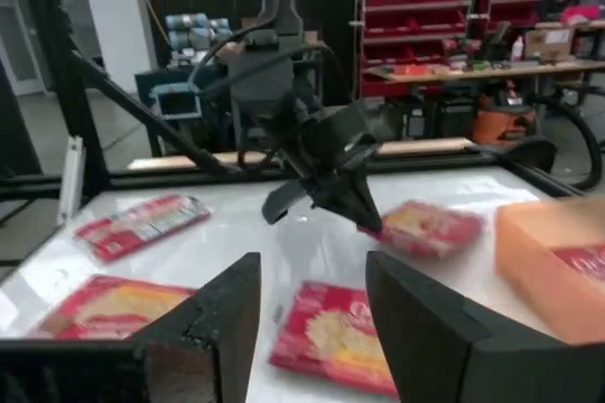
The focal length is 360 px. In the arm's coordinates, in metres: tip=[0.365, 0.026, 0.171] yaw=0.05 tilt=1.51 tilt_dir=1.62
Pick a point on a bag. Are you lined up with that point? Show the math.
Bag: at (426, 228)
Spot straight below the gripper: below the image
Offset right in the image ≈ 0.157 m
Offset up in the image ≈ 0.294 m
Image right, in the arm's axes = (cos(yaw), sin(yaw)) = (cos(0.05), sin(0.05)) = (0.999, 0.050)
Image up, in the arm's axes = (-sin(yaw), cos(yaw)) = (-0.050, 0.999)
Move = offset right × image right + offset up × image up = 0.157 × (0.999, 0.050) + 0.294 × (-0.050, 0.999) = (0.142, 0.302) m
New position = tip + move = (0.365, 0.026) + (0.142, 0.302) = (0.507, 0.328) m
Length of the move = √(0.142² + 0.302²) = 0.334 m
Lined up (within 0.02 m)? 0.334 ≥ 0.02, so no
